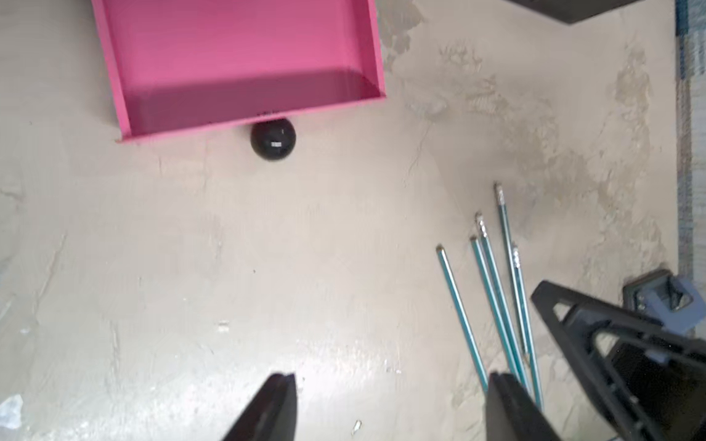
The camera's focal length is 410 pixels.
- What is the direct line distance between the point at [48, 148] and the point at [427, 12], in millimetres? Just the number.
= 289
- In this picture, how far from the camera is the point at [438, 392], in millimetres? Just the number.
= 388
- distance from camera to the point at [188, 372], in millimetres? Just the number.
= 301
